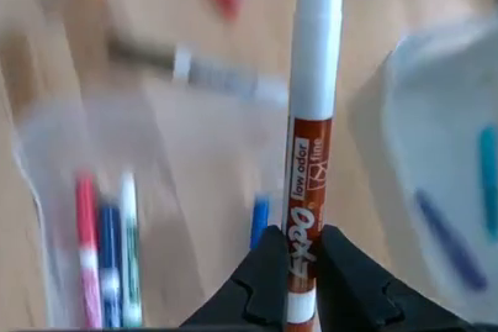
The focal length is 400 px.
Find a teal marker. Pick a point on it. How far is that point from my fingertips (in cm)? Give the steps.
Where the fingertips would meet: pixel (304, 242), depth ≈ 10.9 cm
Teal marker: pixel (488, 135), depth ≈ 32.3 cm
Ahead = object depth − fingertip depth = 32.3 − 10.9 = 21.4 cm
Right of the fingertips ≈ 17.0 cm
Down from the fingertips ≈ -5.0 cm
Straight-line distance = √(ahead² + right² + down²) = √(21.4² + 17.0² + (-5.0)²) = 27.8 cm
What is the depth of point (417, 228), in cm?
29.8
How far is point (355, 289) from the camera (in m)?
0.069
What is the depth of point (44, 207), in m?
0.252
